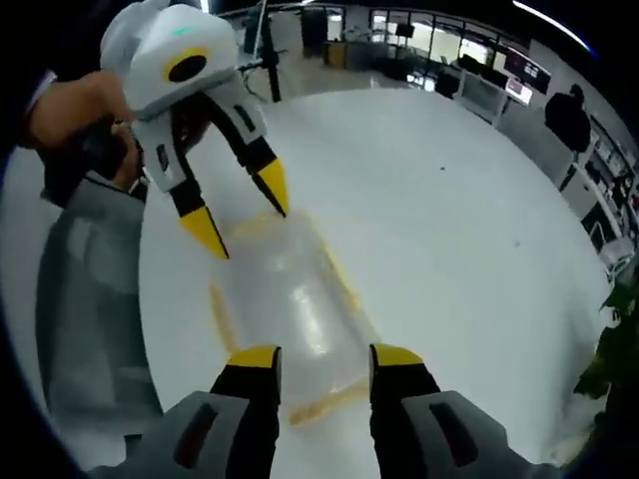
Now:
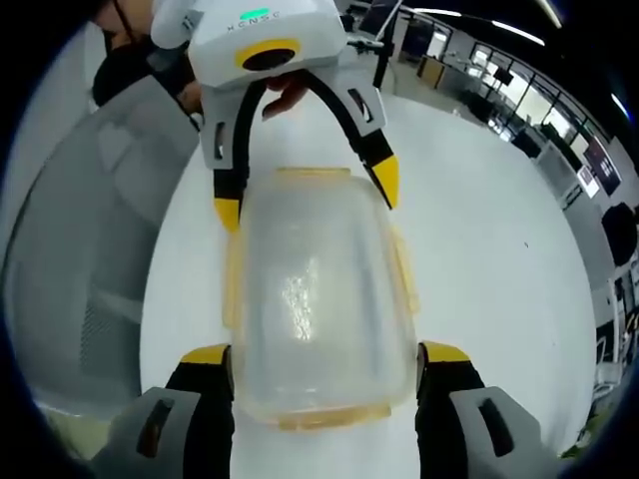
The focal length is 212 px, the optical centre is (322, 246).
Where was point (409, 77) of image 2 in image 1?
[318, 69]
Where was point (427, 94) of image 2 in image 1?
[339, 77]
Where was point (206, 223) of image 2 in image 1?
[165, 263]
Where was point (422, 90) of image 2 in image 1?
[333, 76]
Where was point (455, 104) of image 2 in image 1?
[369, 75]
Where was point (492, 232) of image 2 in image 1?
[396, 173]
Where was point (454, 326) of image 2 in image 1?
[372, 262]
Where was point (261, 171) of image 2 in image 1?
hidden
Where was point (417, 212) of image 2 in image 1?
[313, 188]
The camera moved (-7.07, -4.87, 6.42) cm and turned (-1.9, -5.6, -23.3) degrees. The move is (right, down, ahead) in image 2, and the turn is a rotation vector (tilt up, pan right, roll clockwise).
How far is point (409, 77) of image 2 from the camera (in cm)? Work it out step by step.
Same point in image 1: (318, 69)
Lens distortion: too large to triangulate
Depth ≈ 316.8 cm
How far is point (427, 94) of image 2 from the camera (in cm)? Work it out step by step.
Same point in image 1: (339, 77)
Lens distortion: too large to triangulate
Depth ≈ 273.1 cm
